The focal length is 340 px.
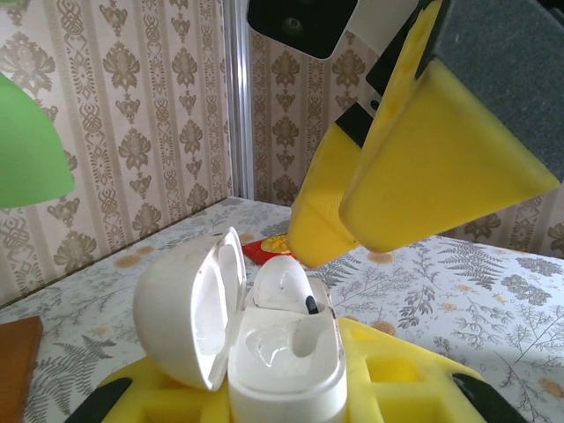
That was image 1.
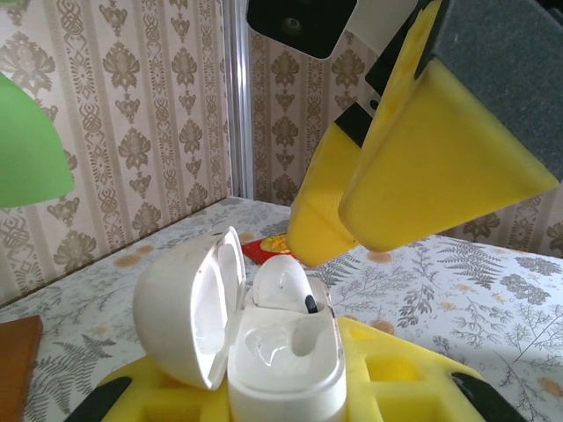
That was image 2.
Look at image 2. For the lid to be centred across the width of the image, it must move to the right.
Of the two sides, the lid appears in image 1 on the left.
